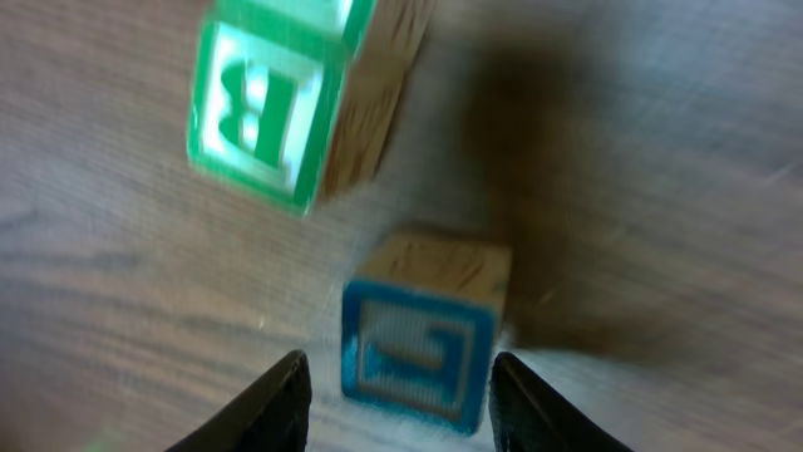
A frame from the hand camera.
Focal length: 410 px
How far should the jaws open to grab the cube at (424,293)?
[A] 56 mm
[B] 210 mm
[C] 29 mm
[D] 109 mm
C
